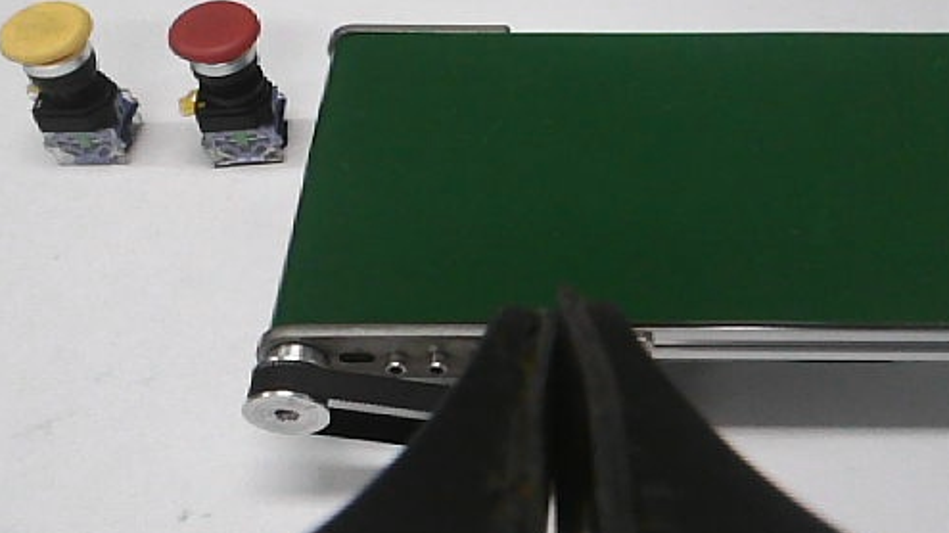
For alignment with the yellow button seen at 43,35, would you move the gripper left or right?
Left.
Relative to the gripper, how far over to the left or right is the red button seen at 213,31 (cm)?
14.1 centimeters to the left.
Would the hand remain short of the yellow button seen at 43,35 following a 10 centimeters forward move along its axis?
Yes.
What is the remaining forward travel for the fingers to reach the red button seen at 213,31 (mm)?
308 millimeters.
